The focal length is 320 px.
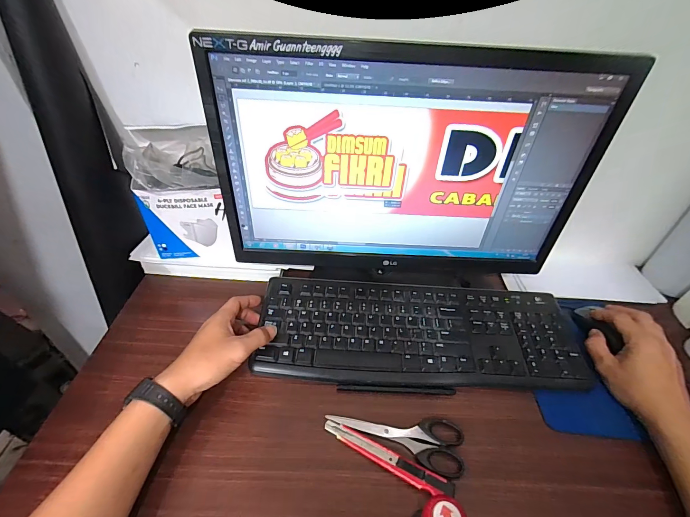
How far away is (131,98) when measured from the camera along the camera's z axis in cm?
43.4

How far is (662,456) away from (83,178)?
785 mm

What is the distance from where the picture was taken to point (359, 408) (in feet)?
1.266

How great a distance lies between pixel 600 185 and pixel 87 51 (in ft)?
2.698

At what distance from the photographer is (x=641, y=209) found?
55.9cm

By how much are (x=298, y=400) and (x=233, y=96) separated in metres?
0.348

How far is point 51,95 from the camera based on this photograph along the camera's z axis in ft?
1.280

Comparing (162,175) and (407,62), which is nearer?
(407,62)

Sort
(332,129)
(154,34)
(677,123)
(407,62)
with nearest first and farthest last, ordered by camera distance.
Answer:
(407,62) < (332,129) < (154,34) < (677,123)

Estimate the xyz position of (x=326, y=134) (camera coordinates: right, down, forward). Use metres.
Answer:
(-0.020, -0.135, 0.353)

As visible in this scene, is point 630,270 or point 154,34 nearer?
point 154,34

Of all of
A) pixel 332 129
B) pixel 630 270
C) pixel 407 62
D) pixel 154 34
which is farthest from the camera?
pixel 630 270

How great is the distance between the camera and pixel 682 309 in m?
0.521

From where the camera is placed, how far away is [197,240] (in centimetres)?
47.8

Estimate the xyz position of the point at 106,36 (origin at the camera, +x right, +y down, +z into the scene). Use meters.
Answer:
(-0.289, -0.269, 0.391)

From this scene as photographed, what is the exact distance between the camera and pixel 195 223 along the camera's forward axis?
0.459m

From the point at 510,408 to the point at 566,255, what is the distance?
0.412 m

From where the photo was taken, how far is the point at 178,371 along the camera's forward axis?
33.9 cm

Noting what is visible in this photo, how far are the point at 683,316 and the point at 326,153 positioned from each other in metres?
0.616

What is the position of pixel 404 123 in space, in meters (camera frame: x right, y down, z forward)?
(0.064, -0.144, 0.344)

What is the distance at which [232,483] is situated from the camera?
0.329 metres

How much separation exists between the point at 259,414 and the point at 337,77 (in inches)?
14.96
